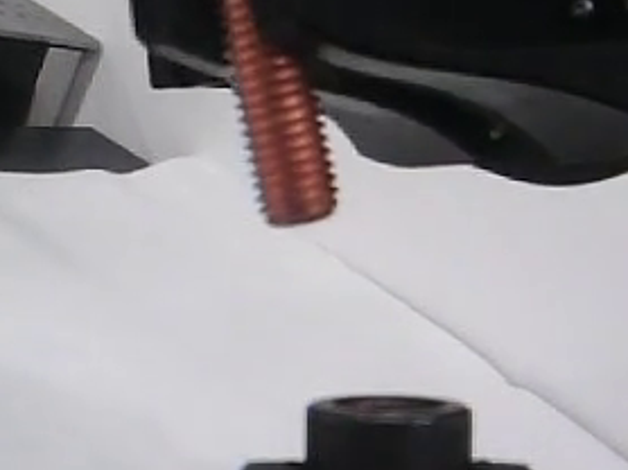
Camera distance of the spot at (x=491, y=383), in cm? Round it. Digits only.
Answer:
77
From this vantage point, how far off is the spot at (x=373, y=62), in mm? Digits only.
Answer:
148
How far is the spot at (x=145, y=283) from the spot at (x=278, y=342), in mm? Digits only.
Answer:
87
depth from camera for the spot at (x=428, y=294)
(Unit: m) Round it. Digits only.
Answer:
0.81
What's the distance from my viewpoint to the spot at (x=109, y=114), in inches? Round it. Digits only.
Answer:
38
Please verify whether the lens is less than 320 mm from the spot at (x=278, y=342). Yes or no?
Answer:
no
